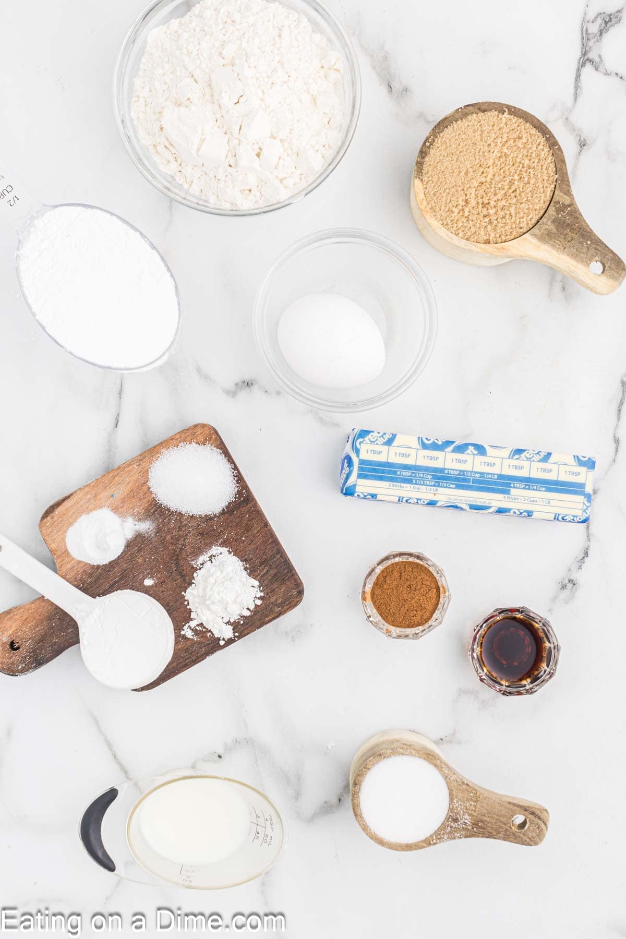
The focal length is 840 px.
- Estimate the true distance between the egg at 330,341 and the small glass bowl at 367,288.
[1] 0.14 meters
[2] 0.06 meters
[3] 0.03 meters
- 2
- how far away is the plastic measuring cup at 153,868 from the camera in this shot
[1] 0.76 meters
[2] 0.38 meters
- 2
- Is the separation between the egg and the camera under 0.2 meters?
[1] Yes
[2] No
- 2
